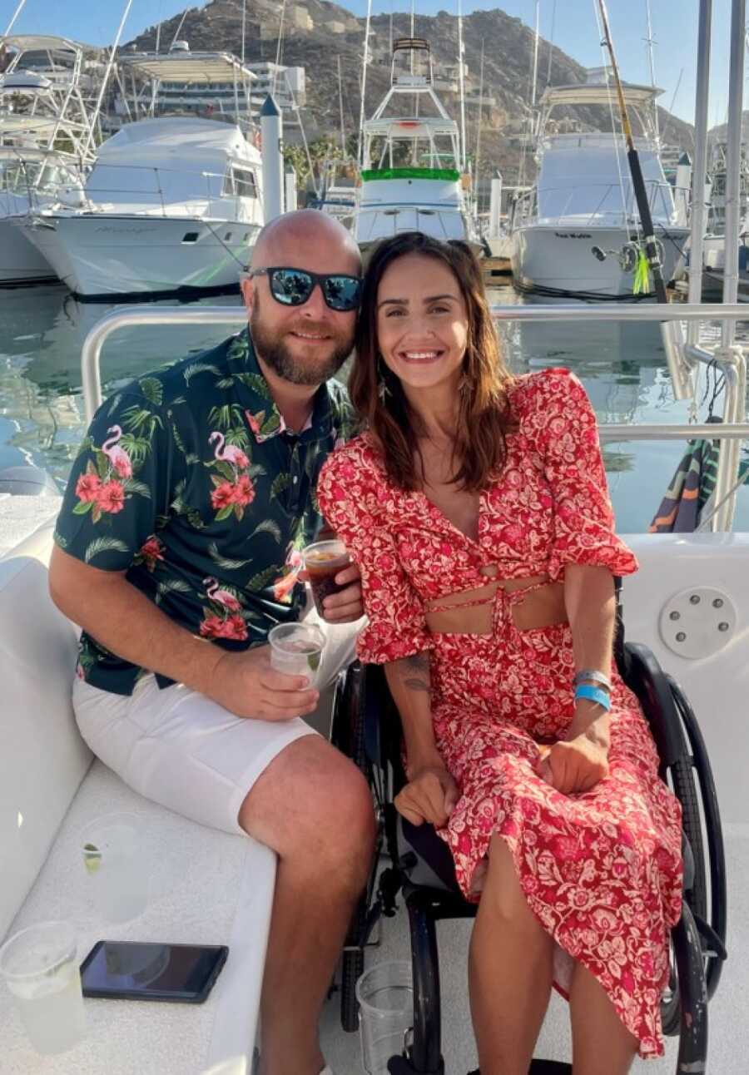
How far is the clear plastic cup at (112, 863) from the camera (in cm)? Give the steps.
Edges: (106, 816), (135, 919)
Real size ≈ 16.6 cm
Size in pixels = √((135 - 106)² + (919 - 816)²) = 107 px
Focal length ≈ 900 px
Depth = focal length × real size / size in pixels = 900 × 16.6 / 107 = 139.6 cm
